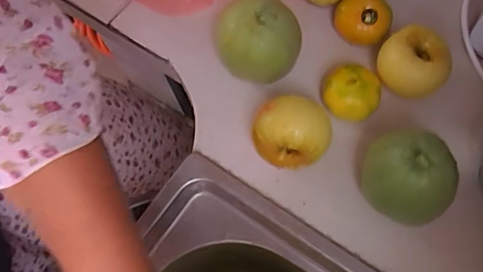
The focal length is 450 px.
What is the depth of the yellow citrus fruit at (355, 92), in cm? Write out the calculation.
Opposite edges: (320, 92), (381, 92)
Physical span ≈ 6.3 cm
Span in pixels = 381 − 320 = 61 px
Distance = focal length × physical span ÷ span in pixels = 450 × 6.3 ÷ 61 = 46.5 cm
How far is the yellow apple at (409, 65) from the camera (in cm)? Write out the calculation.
Opposite edges: (376, 61), (451, 61)
Physical span ≈ 7.9 cm
Span in pixels = 451 − 376 = 75 px
Distance = focal length × physical span ÷ span in pixels = 450 × 7.9 ÷ 75 = 47.4 cm
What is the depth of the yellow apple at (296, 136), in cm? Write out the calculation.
Opposite edges: (251, 131), (332, 131)
Physical span ≈ 7.8 cm
Span in pixels = 332 − 251 = 81 px
Distance = focal length × physical span ÷ span in pixels = 450 × 7.8 ÷ 81 = 43.3 cm
